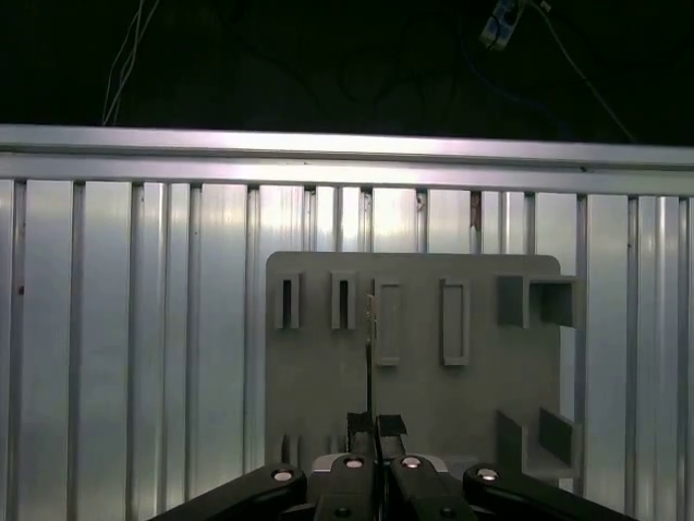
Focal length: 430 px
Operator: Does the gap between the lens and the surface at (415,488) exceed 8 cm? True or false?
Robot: True
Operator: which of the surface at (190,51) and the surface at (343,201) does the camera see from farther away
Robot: The surface at (190,51)
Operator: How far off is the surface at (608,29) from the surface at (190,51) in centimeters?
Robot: Approx. 115.3 cm
